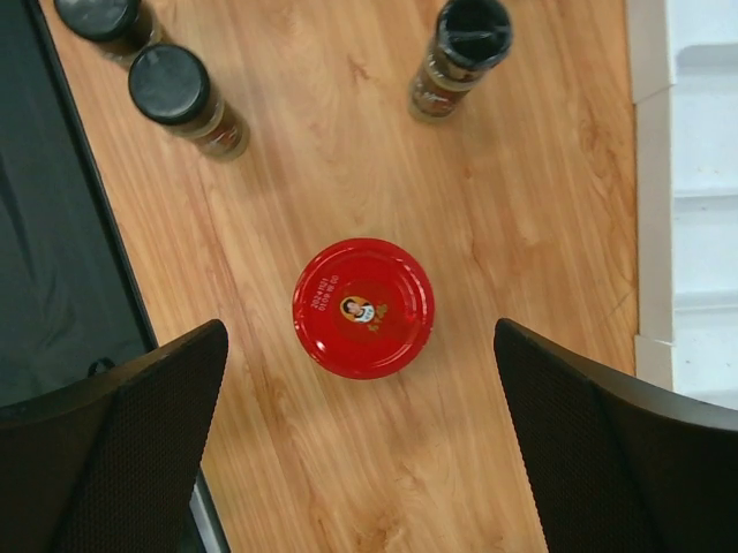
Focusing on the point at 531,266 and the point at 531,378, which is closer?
the point at 531,378

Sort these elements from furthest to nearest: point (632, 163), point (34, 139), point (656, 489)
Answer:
point (632, 163) → point (34, 139) → point (656, 489)

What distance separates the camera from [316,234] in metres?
0.334

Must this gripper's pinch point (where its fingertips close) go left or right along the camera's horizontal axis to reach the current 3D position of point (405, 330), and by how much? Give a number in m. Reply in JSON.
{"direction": "right", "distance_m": 0.020}

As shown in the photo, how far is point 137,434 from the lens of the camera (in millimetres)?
93

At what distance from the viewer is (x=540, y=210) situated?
13.46 inches

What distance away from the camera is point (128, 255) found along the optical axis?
1.074ft

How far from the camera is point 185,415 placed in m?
0.116

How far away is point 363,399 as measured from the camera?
1.127 feet

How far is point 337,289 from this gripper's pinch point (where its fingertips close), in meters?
0.056

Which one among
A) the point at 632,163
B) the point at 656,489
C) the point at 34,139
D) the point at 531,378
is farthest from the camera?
the point at 632,163

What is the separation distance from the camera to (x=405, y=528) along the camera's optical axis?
1.152 ft

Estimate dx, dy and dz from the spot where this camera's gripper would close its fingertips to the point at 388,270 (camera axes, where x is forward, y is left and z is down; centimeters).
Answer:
(5.3, -1.2, -2.2)

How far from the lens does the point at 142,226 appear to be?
32.7cm

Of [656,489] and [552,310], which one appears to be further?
[552,310]

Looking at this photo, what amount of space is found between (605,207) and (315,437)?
0.940ft

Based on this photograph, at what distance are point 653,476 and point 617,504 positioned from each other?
14mm

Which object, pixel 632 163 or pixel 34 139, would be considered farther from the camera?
pixel 632 163

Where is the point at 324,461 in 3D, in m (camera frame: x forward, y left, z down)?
(0.345, 0.031, 0.145)

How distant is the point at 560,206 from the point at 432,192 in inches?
3.95

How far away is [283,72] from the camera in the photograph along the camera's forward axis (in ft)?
1.069

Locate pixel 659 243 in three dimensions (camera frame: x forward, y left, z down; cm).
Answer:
(31.9, -21.3, -2.2)

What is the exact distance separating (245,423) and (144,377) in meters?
0.263

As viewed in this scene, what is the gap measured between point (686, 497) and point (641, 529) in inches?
0.64

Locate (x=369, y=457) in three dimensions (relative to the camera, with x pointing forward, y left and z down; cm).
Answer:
(34.7, -0.4, 14.3)

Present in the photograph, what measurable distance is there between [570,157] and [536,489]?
0.951 ft

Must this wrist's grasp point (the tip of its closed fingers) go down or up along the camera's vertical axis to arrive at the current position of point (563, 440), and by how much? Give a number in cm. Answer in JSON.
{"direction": "down", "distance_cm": 1.8}
